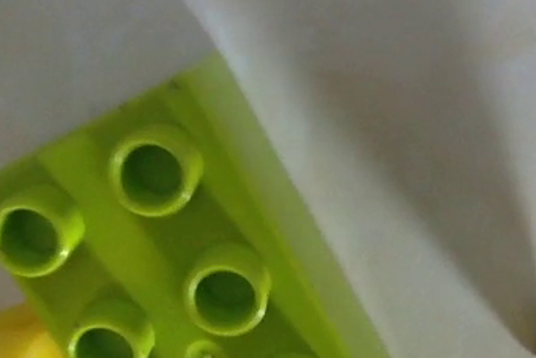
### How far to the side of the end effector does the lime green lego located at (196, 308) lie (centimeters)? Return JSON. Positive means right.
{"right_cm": -1.5}

